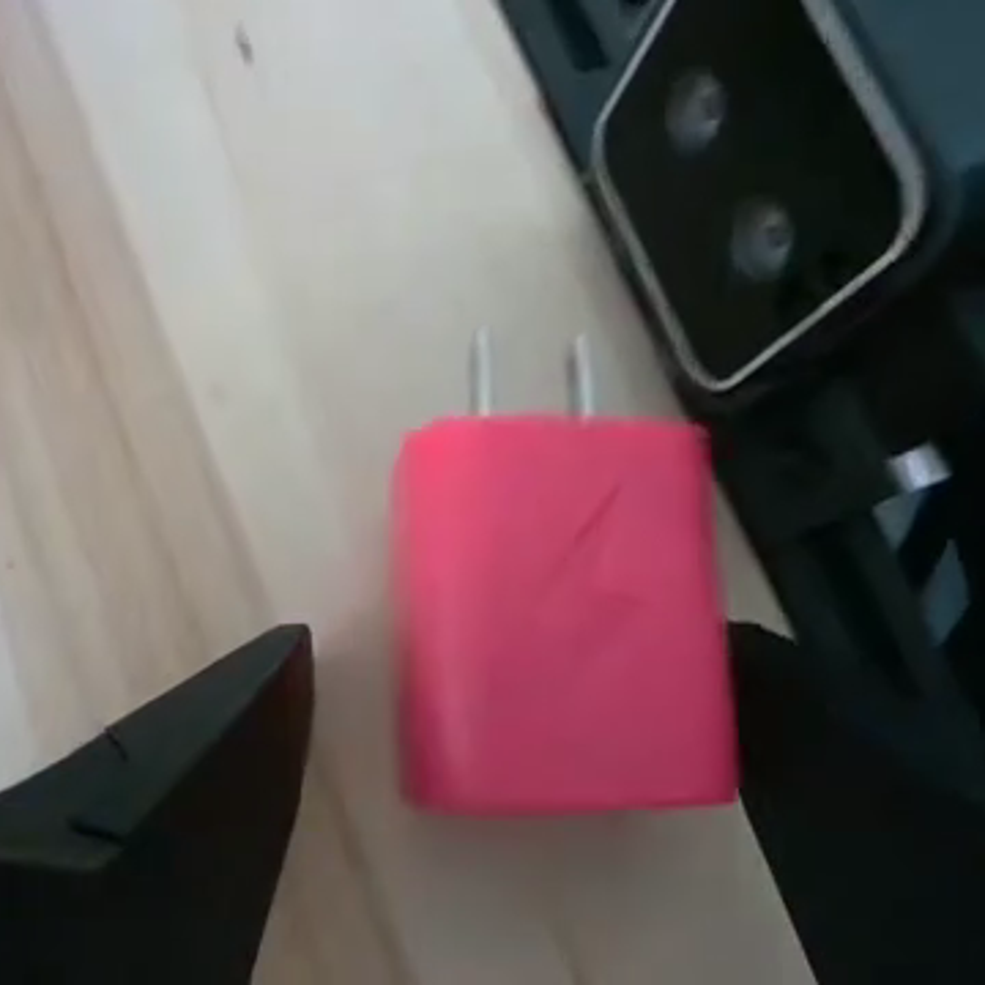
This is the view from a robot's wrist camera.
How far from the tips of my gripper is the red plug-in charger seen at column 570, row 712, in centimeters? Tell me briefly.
The red plug-in charger seen at column 570, row 712 lies roughly 2.6 centimeters from the fingertips.
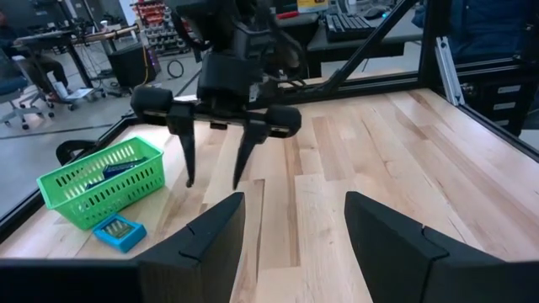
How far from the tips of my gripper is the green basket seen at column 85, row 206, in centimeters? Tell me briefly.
The green basket seen at column 85, row 206 lies roughly 35.0 centimeters from the fingertips.
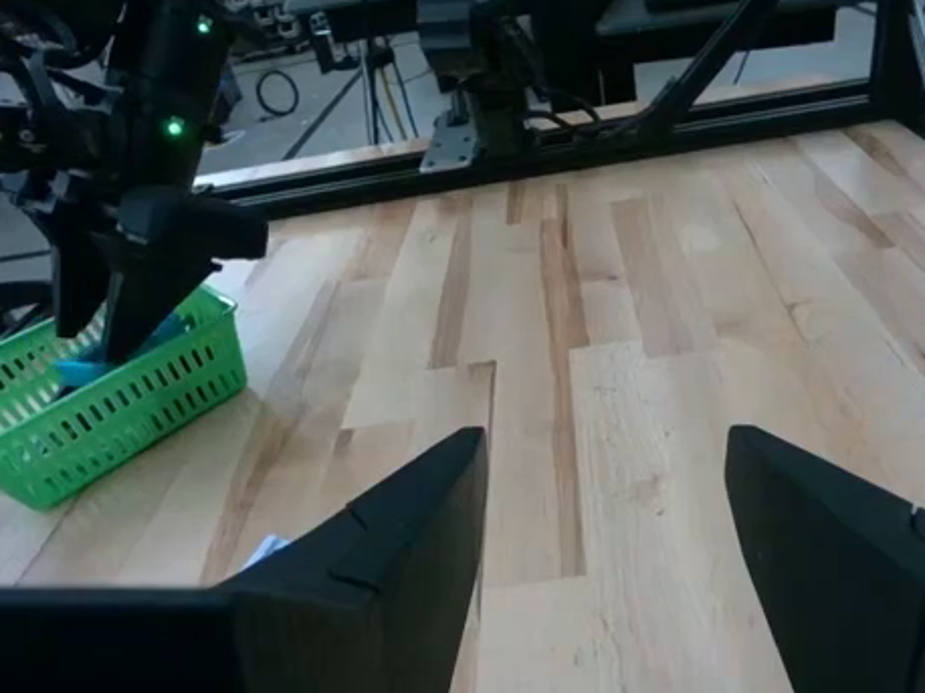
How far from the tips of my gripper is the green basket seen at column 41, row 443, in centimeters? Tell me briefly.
The green basket seen at column 41, row 443 lies roughly 34.9 centimeters from the fingertips.
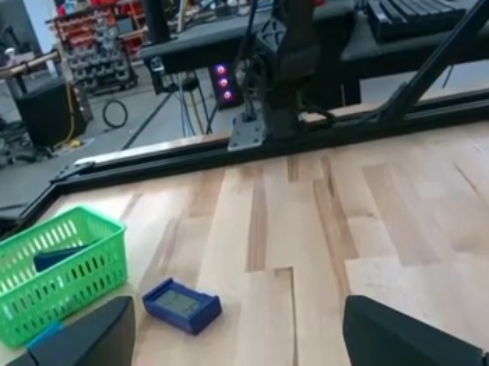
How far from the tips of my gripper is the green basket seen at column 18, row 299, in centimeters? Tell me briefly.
The green basket seen at column 18, row 299 lies roughly 31.4 centimeters from the fingertips.
